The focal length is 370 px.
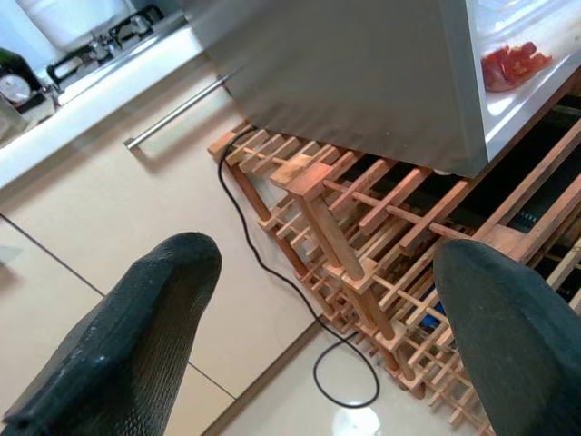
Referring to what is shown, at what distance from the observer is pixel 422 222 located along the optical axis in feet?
1.025

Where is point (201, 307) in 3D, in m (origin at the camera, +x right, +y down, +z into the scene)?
(-0.024, 0.023, 0.094)

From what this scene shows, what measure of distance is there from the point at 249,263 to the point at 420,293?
14.16 inches

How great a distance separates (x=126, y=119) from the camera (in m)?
0.551

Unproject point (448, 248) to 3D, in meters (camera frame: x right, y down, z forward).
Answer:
(0.039, 0.007, 0.092)

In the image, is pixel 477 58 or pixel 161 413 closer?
pixel 161 413

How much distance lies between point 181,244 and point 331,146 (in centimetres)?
39.4

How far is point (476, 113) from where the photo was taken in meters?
0.284

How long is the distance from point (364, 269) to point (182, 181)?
336 mm

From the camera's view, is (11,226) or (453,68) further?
(11,226)

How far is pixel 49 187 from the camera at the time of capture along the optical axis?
52.8 centimetres

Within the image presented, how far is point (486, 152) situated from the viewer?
1.014ft

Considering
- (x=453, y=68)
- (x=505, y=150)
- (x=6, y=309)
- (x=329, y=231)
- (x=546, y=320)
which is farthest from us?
(x=6, y=309)

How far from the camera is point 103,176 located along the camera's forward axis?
561 millimetres

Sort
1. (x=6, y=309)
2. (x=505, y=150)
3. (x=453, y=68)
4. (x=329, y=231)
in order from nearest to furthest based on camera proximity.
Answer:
(x=453, y=68)
(x=505, y=150)
(x=329, y=231)
(x=6, y=309)

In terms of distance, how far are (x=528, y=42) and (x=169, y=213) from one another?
0.545 m

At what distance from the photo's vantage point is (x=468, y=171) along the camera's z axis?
310 mm

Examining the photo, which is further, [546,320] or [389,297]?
[389,297]

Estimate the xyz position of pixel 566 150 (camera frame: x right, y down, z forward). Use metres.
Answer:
(0.226, -0.057, 0.303)

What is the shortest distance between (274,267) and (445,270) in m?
0.718

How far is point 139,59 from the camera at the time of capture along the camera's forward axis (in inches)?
21.18

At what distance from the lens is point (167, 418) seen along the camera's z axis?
7.7cm

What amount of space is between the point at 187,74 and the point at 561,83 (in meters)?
0.488
